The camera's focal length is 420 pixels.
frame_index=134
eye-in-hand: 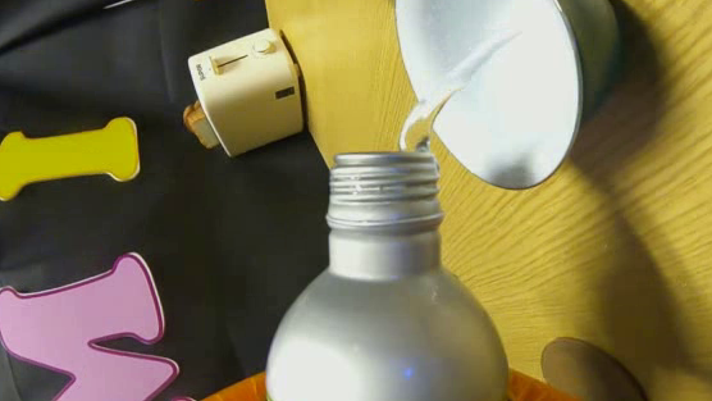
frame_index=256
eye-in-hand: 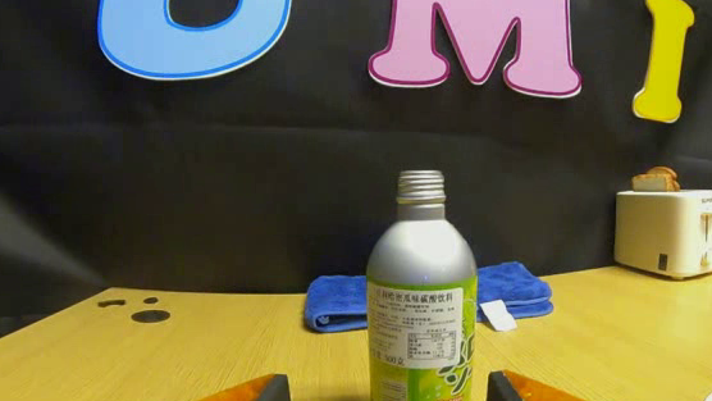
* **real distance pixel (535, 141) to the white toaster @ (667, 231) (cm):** 28
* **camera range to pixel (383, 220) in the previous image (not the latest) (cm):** 9
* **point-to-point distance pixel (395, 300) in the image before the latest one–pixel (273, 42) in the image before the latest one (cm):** 60
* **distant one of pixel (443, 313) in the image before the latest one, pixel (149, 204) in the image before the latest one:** pixel (149, 204) in the image before the latest one
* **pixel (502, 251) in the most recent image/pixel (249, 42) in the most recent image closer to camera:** pixel (249, 42) in the most recent image
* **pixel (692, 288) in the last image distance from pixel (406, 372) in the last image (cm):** 54
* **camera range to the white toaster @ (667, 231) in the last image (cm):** 52
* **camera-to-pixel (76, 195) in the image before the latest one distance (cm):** 55
